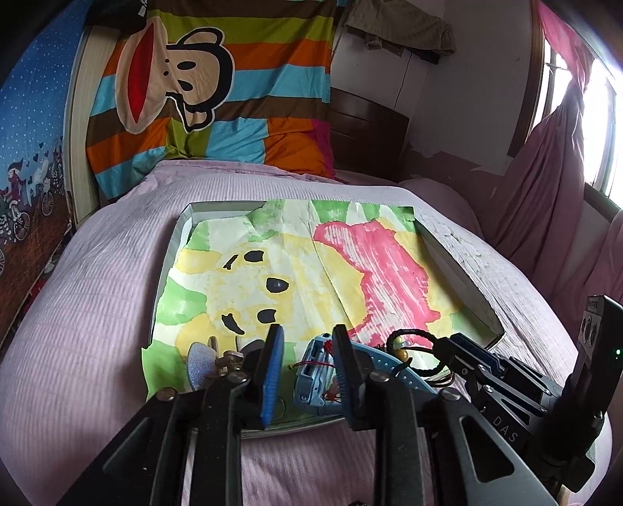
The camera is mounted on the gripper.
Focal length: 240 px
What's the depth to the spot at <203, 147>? approx. 90.7 centimetres
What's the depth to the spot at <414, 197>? approx. 48.9 centimetres
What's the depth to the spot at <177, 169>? approx. 78.1 centimetres
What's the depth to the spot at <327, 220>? approx. 31.9 centimetres
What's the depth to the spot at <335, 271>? approx. 27.4 centimetres
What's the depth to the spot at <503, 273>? approx. 35.4 centimetres
